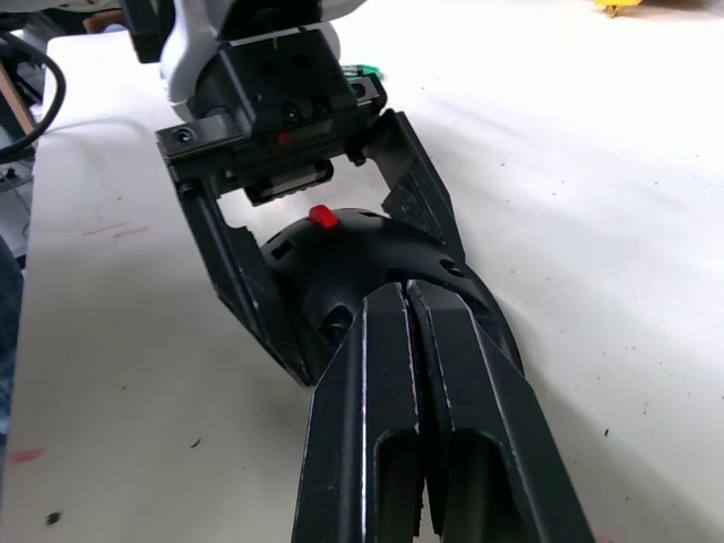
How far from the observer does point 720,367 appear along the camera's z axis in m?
0.131

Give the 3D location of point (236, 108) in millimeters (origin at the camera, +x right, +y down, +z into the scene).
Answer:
(-38, -50, 137)

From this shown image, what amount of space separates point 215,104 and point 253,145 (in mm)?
22

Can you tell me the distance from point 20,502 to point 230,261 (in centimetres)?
8.2

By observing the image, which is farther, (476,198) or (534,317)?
(476,198)

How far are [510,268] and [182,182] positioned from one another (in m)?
0.121

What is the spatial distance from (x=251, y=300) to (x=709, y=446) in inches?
5.04

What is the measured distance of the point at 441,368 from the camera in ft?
0.214

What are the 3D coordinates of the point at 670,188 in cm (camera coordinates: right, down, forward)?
(14.7, -3.8, 20.7)

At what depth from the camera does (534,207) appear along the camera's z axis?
0.661ft

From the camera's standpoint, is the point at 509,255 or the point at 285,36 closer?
the point at 285,36

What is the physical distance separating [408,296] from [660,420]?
0.281 ft

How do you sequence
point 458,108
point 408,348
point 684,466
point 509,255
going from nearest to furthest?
1. point 408,348
2. point 684,466
3. point 509,255
4. point 458,108

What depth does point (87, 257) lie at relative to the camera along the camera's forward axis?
0.652 ft

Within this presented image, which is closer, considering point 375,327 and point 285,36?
point 375,327

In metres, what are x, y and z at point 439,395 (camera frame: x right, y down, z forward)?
(0.011, 0.018, 0.062)

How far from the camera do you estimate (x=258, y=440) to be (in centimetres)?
12.3

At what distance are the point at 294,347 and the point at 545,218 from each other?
0.129 metres

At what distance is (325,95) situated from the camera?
143 millimetres

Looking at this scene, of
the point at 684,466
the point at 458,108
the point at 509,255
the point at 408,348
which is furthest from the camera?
the point at 458,108

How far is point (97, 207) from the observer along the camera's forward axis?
9.25 inches

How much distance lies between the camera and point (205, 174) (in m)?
0.138

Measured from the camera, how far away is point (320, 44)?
14.9cm
